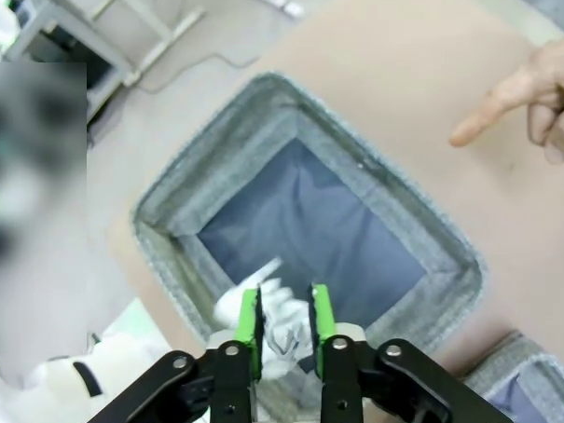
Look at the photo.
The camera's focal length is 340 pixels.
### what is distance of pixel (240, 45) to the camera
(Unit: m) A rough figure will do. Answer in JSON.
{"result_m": 1.5}

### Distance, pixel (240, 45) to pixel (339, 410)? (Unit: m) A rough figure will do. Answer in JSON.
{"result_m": 1.7}

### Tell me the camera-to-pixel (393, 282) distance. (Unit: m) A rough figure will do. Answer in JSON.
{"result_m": 0.3}

